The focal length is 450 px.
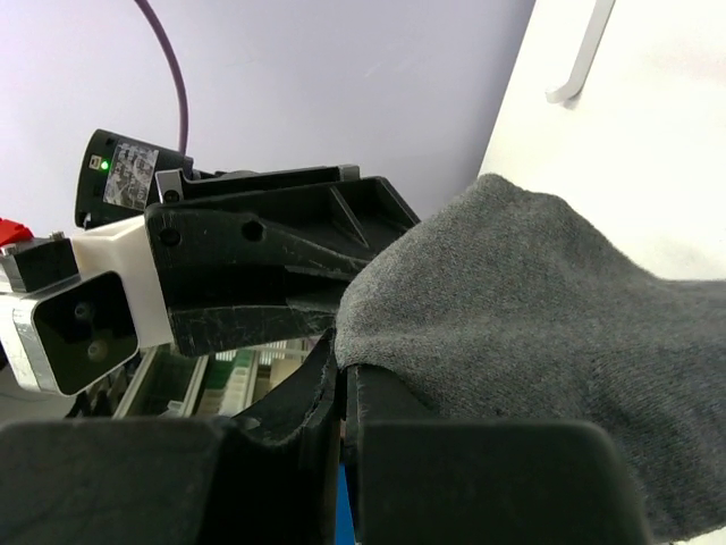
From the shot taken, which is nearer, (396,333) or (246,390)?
(396,333)

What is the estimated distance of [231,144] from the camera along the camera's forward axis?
751 millimetres

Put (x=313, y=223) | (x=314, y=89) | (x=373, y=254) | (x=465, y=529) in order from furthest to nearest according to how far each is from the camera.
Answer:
1. (x=314, y=89)
2. (x=313, y=223)
3. (x=373, y=254)
4. (x=465, y=529)

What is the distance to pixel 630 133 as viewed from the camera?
15.97 inches

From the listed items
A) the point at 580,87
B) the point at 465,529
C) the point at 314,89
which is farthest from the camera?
the point at 314,89

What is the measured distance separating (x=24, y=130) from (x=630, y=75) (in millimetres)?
842

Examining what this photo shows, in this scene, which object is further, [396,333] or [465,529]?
[396,333]

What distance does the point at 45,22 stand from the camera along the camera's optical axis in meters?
0.62

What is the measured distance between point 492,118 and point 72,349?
0.71m

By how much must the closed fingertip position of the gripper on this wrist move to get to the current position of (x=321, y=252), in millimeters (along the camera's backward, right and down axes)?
(-16, -11, -28)

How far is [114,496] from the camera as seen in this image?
0.100 feet

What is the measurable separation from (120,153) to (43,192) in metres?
0.68

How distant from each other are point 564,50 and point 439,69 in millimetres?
209

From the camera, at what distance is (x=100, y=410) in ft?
8.14

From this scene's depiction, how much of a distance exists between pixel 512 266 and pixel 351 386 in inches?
2.64

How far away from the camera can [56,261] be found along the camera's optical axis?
0.17 m

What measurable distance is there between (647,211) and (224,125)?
0.62 metres

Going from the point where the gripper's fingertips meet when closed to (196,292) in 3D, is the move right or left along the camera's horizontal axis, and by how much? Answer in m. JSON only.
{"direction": "left", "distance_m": 0.065}

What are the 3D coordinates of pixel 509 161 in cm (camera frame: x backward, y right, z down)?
(-64.2, 20.8, -16.4)

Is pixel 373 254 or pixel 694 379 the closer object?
pixel 694 379

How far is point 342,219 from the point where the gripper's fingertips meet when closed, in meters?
0.06

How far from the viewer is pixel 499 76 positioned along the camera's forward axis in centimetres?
70.2

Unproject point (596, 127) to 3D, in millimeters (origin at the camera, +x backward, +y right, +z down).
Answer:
(-457, 237, -152)

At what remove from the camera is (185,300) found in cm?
18.9

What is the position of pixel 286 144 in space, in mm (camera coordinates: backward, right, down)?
(-754, -133, -221)

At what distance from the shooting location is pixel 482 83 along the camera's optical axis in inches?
27.89

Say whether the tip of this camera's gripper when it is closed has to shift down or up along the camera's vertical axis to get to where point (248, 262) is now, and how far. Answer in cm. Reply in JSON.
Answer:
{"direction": "up", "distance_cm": 2.4}
